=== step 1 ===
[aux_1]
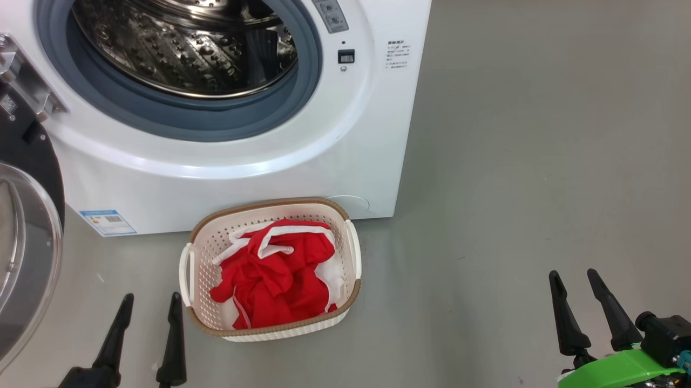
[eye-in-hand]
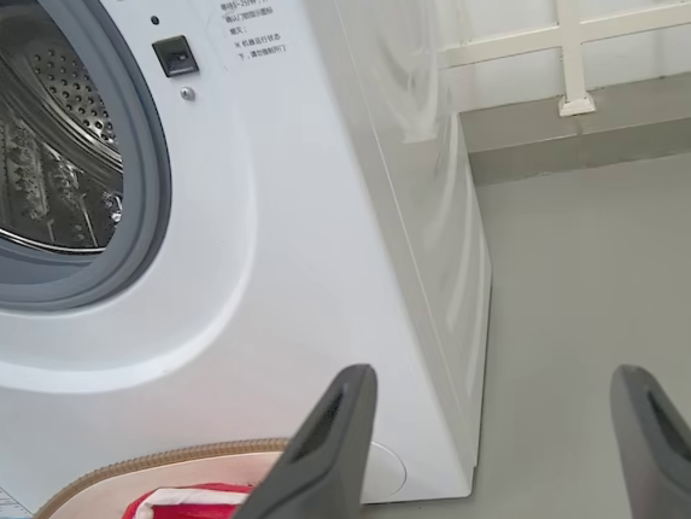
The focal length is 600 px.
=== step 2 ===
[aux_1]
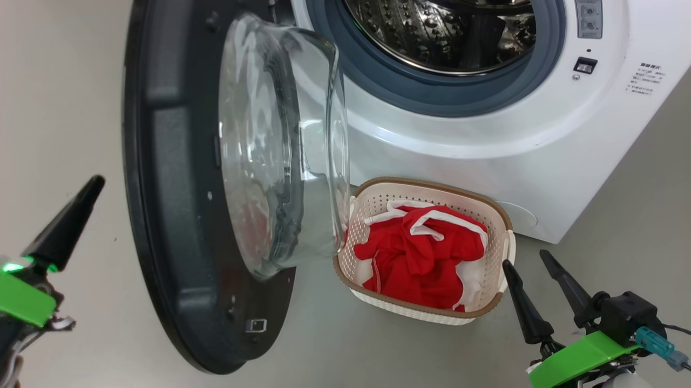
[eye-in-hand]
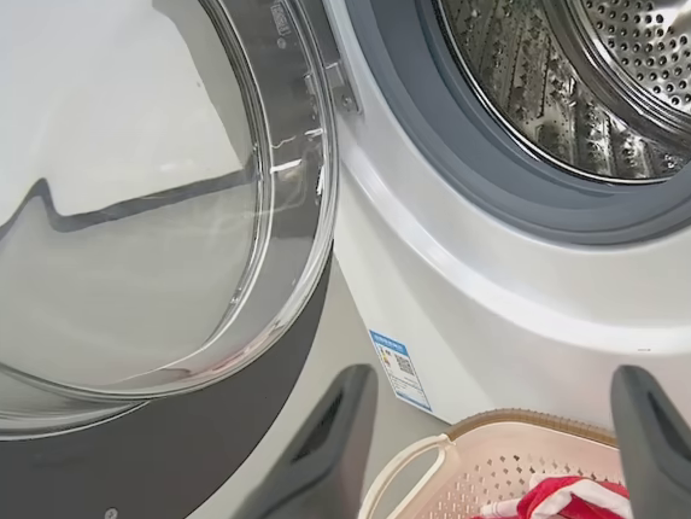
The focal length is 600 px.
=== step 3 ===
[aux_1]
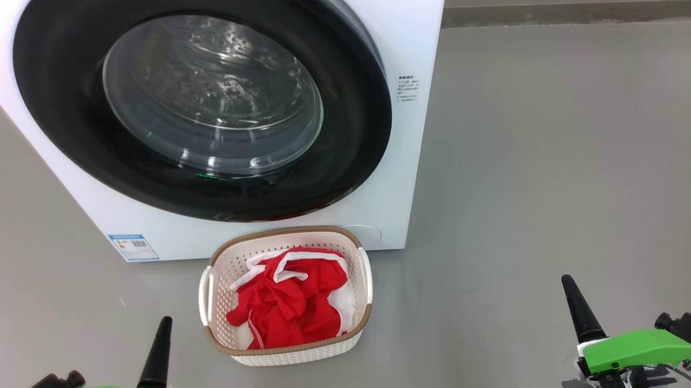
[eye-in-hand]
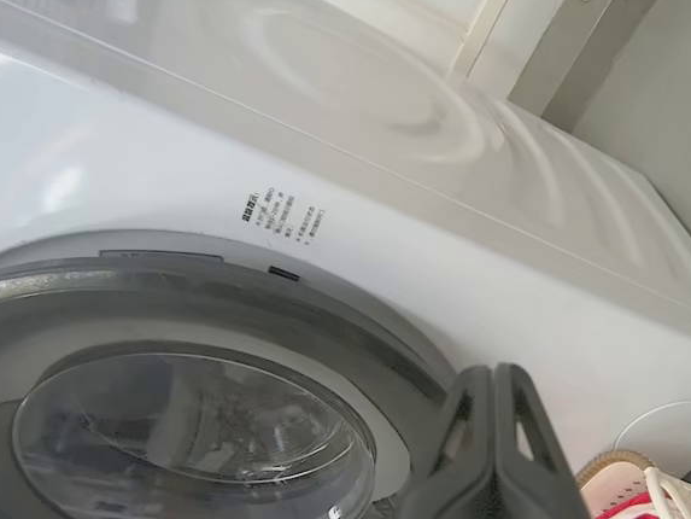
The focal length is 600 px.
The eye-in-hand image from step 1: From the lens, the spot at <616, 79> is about 120.3 centimeters away.
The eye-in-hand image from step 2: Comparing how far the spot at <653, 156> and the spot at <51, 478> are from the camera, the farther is the spot at <653, 156>.
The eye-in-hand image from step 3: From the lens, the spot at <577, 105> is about 104.0 centimeters away.
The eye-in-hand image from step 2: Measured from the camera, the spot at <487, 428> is 49.7 centimeters away.
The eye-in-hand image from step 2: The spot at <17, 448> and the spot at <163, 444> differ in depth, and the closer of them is the spot at <17, 448>.
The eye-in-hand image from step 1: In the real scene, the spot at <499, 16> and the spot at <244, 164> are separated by 94.2 centimeters, point to point.
